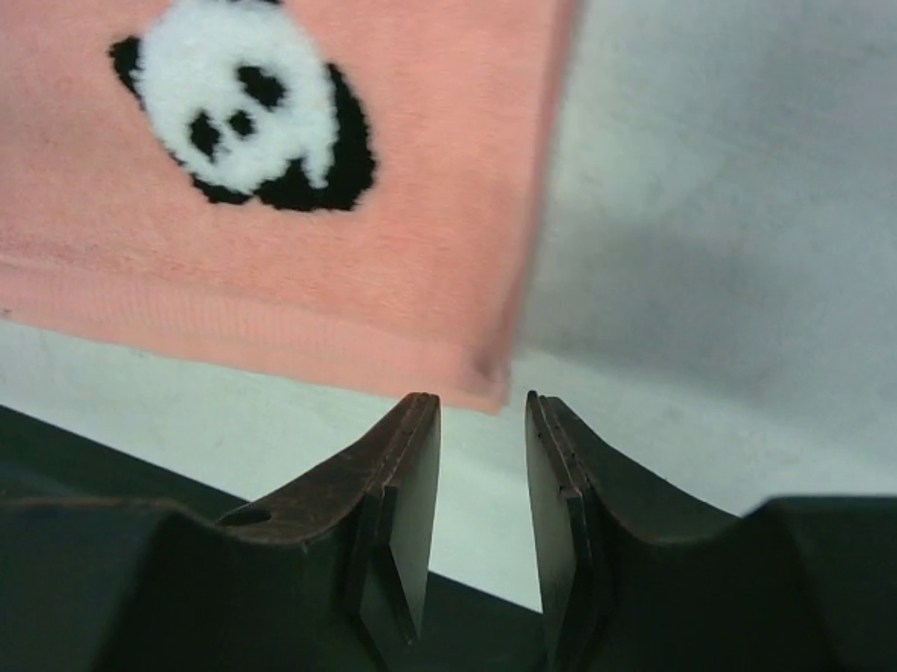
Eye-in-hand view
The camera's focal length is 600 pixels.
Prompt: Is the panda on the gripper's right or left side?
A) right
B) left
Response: B

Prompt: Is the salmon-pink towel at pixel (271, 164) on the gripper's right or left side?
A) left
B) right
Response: A

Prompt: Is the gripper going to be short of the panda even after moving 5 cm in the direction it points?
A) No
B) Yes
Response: B

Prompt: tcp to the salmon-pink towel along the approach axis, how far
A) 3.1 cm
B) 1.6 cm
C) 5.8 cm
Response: C

